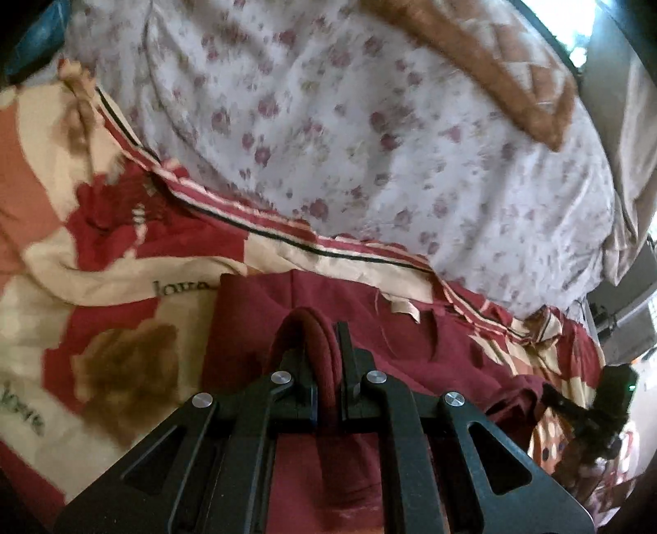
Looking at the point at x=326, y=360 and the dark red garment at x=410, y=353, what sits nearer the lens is the point at x=326, y=360.
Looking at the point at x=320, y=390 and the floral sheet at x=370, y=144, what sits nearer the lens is the point at x=320, y=390.
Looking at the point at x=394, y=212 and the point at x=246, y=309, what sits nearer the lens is the point at x=246, y=309.
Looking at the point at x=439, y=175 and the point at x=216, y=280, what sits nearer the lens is the point at x=216, y=280.
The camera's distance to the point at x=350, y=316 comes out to twenty-seven centimetres.
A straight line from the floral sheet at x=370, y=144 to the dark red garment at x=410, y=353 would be twenty-six centimetres long.
